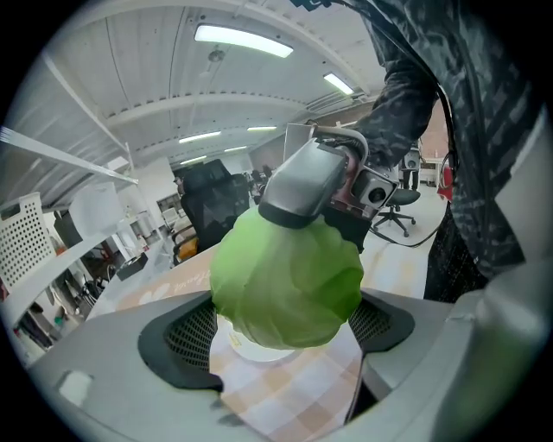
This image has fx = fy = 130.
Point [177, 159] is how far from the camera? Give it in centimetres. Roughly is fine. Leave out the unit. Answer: 410
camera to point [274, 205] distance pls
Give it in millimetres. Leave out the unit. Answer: 63
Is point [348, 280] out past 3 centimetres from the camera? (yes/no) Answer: Yes
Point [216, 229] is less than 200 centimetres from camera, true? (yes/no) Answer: Yes
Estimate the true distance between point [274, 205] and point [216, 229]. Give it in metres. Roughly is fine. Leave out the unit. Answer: 0.95
